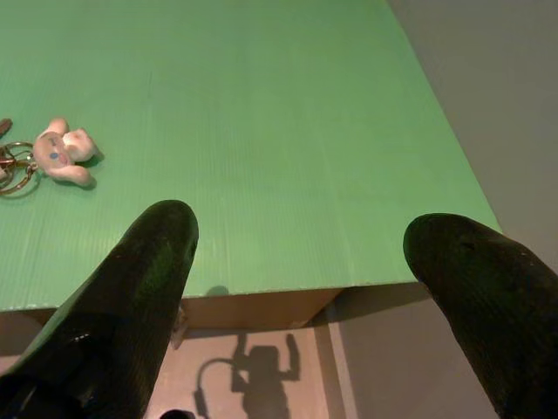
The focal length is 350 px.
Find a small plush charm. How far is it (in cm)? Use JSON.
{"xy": [58, 147], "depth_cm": 22.8}
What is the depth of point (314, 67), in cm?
36.5
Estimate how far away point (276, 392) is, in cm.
69.1
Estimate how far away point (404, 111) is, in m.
0.36
